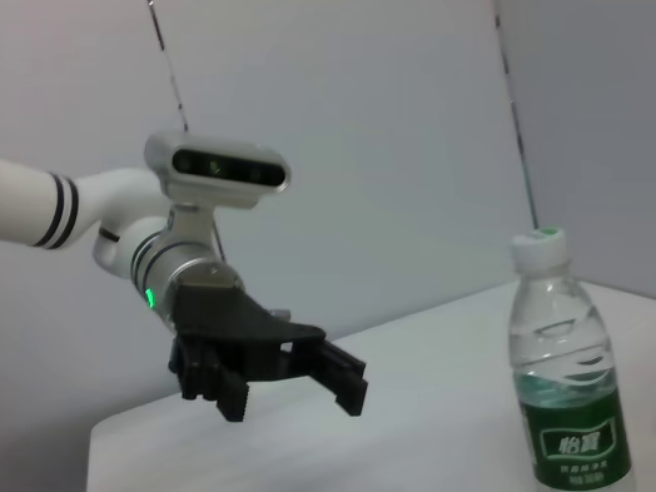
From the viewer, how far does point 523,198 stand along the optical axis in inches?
38.63

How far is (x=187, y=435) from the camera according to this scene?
2.485 ft

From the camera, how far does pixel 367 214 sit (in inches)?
36.95

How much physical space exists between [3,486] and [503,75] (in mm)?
765

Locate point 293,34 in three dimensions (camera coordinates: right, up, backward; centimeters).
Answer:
(-4.0, 24.5, -88.6)

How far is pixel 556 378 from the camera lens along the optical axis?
0.434 meters

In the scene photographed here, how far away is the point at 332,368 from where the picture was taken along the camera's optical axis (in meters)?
0.458

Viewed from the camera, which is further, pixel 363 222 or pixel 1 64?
pixel 363 222

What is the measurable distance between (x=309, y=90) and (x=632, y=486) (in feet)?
1.940

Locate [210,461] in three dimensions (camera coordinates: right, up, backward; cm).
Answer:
(-10.5, -19.3, -68.2)

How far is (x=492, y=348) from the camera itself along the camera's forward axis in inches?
30.80

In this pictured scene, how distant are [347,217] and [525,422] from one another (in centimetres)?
50.5

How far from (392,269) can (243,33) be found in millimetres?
336

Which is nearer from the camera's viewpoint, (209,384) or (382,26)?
(209,384)

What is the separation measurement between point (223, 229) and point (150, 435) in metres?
0.252

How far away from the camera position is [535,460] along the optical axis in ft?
1.504

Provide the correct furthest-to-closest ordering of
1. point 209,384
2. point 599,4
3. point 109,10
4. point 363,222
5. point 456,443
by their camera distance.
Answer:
1. point 363,222
2. point 109,10
3. point 599,4
4. point 456,443
5. point 209,384

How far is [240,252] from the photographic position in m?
0.912

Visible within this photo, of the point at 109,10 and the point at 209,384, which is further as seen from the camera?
the point at 109,10

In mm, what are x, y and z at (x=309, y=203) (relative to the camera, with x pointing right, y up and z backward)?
(-22, 52, -921)

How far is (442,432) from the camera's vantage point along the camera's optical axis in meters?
0.624

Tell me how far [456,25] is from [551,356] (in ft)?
1.954

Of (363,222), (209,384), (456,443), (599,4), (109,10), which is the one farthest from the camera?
(363,222)
